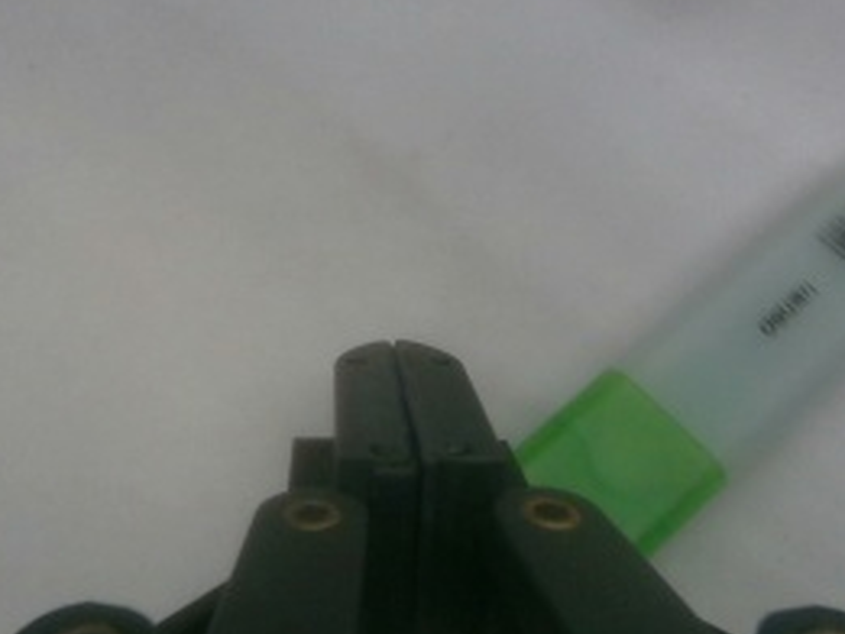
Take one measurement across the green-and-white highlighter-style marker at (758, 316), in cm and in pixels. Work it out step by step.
Real size ≈ 2.4 cm
Edge pixels: (725, 278), (816, 383)
Size in the image = √((816 - 725)² + (383 - 278)²) = 139 px
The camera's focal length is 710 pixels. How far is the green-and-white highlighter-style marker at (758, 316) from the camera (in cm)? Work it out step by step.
Distance = focal length × real size / size in the image = 710 × 2.4 / 139 = 12.3 cm
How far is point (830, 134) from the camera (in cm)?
14.1
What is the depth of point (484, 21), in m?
0.158
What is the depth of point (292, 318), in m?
0.133
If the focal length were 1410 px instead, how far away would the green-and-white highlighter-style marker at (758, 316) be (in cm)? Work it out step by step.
Distance = focal length × real size / size in the image = 1410 × 2.4 / 139 = 24.3 cm
